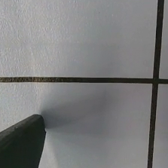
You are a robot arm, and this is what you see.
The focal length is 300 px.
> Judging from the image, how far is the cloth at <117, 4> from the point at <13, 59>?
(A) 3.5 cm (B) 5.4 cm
(B) 5.4 cm
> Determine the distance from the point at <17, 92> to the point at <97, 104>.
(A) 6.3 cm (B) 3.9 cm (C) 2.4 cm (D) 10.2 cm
(B) 3.9 cm
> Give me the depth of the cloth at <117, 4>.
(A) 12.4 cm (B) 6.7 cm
(A) 12.4 cm
